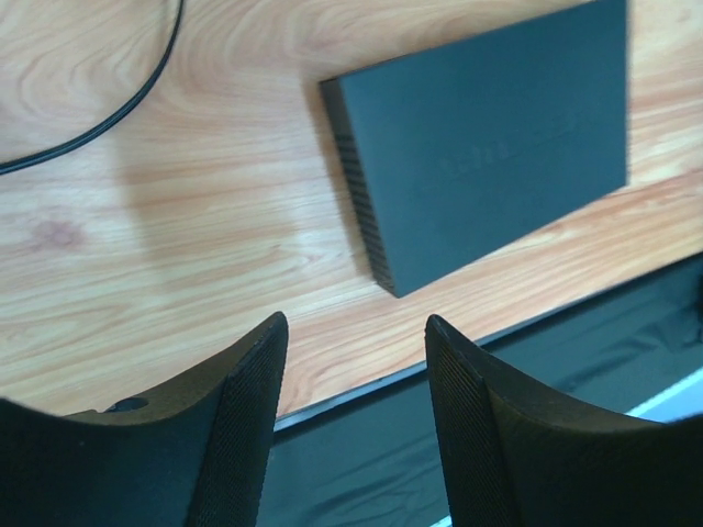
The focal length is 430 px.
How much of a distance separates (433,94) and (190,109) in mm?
97

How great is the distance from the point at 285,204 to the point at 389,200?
0.152ft

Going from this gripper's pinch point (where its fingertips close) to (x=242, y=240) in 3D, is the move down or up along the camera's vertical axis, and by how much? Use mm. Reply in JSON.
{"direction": "up", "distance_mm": 32}

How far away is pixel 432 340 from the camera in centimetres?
13.9

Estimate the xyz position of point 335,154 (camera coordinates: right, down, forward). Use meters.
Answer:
(-0.011, -0.051, 0.193)

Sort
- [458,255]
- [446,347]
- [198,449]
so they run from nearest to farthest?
[198,449], [446,347], [458,255]

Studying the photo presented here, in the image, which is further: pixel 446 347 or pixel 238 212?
pixel 238 212

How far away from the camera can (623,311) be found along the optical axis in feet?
1.04

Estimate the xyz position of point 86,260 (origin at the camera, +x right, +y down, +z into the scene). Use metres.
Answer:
(-0.105, -0.002, 0.164)

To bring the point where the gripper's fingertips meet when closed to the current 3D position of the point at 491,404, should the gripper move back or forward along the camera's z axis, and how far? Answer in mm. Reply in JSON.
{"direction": "back", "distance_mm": 71}

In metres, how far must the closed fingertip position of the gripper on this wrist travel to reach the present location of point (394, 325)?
0.09

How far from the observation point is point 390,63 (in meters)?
0.17

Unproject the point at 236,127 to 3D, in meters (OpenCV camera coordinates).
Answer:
(-0.049, -0.056, 0.173)

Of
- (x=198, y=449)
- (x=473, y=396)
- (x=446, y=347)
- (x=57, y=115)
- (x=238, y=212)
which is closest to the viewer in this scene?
(x=198, y=449)

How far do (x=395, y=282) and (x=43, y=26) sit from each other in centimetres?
15.9

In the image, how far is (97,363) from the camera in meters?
0.18

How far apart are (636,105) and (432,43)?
0.507 feet

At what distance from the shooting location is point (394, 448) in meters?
0.26

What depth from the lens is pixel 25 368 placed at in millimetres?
166

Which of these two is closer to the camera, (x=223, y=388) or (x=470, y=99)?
(x=223, y=388)

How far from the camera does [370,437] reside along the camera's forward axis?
9.82 inches

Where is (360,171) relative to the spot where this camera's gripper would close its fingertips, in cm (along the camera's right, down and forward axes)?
(0.2, -5.9, 2.7)

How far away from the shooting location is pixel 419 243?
0.20 metres

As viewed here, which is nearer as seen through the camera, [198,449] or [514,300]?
[198,449]

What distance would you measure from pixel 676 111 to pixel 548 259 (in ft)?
0.44

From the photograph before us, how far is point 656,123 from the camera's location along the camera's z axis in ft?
0.91

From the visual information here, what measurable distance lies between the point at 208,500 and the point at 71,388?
0.14 meters
